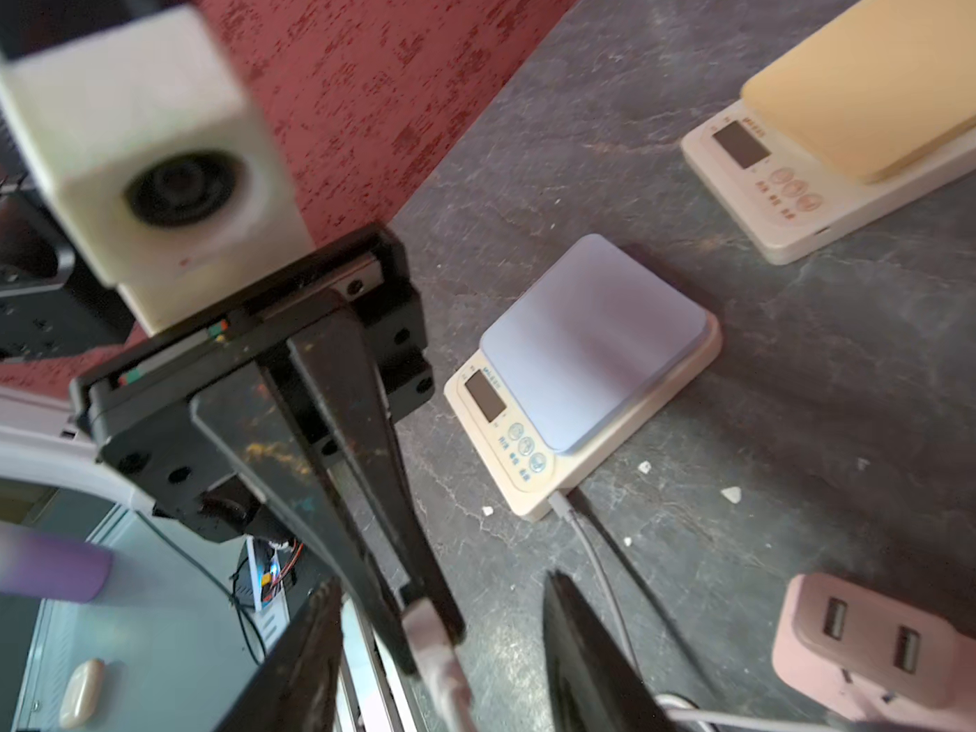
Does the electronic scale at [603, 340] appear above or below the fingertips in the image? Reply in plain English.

The electronic scale at [603, 340] appears above the fingertips in the image.

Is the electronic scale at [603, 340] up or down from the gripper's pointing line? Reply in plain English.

Move the gripper down.

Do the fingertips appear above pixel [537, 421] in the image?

No.

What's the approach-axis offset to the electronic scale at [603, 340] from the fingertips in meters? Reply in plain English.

Close to 0.22 metres.

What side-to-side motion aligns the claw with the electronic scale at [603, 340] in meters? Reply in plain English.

It's 0.11 metres right.

